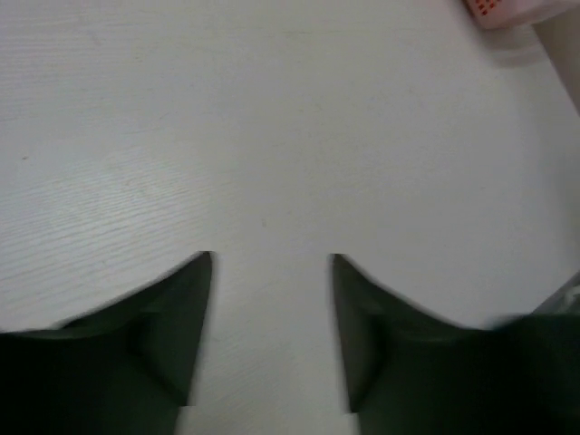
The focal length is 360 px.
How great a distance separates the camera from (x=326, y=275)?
0.999 ft

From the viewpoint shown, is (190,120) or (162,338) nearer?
(162,338)

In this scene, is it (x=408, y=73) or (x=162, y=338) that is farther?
(x=408, y=73)

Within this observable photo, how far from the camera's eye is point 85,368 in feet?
0.186

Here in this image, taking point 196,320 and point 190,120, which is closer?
point 196,320

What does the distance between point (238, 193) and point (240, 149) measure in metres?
0.039

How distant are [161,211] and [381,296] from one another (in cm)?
20.2

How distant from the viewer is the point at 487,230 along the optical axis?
1.356ft

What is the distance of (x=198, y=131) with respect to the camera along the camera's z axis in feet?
0.947

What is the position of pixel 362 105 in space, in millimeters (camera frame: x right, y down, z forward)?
(84, -123, 378)

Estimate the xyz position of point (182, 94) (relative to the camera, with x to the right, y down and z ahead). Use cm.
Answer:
(-8.3, -10.4, 29.1)

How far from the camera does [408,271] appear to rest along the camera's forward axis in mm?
345

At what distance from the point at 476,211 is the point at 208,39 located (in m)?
0.344

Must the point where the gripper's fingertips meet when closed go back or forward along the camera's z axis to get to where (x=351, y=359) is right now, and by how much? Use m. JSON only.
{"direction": "back", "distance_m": 0.044}

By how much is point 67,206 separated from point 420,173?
1.103 ft

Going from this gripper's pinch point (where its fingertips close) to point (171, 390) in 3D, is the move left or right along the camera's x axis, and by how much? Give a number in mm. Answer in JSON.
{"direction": "left", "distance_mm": 26}

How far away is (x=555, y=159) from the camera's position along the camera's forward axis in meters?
0.528

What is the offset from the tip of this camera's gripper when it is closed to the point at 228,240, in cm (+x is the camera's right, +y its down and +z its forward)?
(-3.7, -0.2, 12.6)

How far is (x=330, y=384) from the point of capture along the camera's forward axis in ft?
0.919

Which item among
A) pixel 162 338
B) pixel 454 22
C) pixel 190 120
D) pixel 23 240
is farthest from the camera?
pixel 454 22

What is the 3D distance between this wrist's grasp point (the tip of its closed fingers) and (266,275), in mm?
135

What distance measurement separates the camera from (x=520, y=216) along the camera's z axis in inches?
17.77

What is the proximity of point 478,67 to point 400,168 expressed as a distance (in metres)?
0.254

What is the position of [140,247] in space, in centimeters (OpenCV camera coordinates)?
(-9.9, 1.9, 24.6)

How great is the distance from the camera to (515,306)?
401mm

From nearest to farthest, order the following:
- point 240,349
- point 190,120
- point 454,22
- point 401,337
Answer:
point 401,337, point 240,349, point 190,120, point 454,22

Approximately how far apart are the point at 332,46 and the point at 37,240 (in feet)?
1.087
